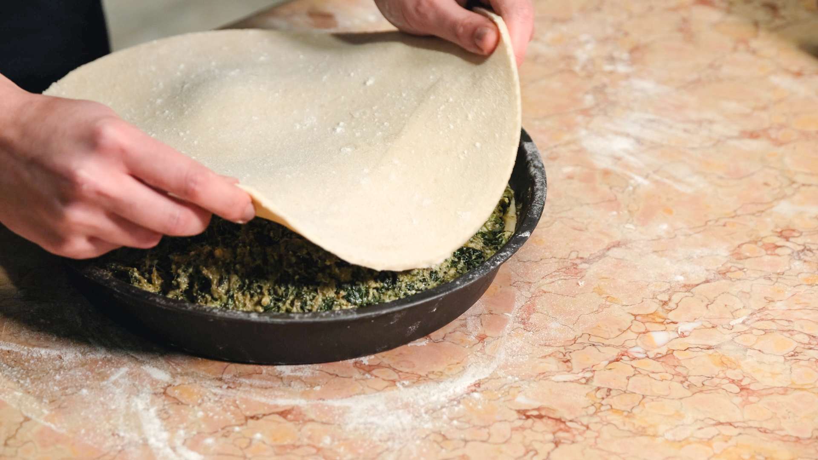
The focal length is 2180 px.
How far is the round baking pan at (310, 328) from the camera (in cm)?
121.8
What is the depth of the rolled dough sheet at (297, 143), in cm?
127.7
